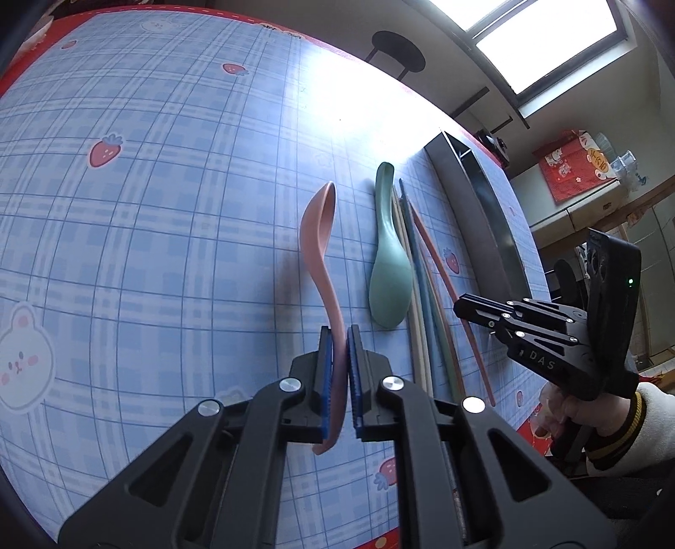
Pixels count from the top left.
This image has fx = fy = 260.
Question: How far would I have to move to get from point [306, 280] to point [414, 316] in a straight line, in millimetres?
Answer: 90 mm

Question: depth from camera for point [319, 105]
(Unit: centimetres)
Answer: 23.7 cm

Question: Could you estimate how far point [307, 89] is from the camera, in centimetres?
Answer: 23.9 cm

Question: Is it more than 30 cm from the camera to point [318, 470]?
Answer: No

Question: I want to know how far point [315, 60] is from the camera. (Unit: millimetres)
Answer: 281 mm

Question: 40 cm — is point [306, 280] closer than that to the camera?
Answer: Yes

